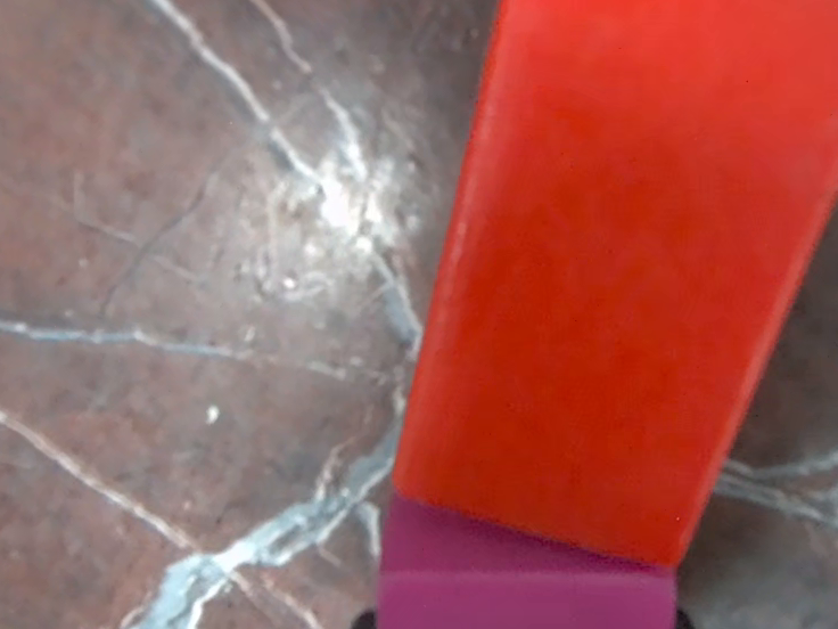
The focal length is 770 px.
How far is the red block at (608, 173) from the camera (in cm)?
6.0
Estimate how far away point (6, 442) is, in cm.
9.8
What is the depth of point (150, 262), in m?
0.086
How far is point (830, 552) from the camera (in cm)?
9.1
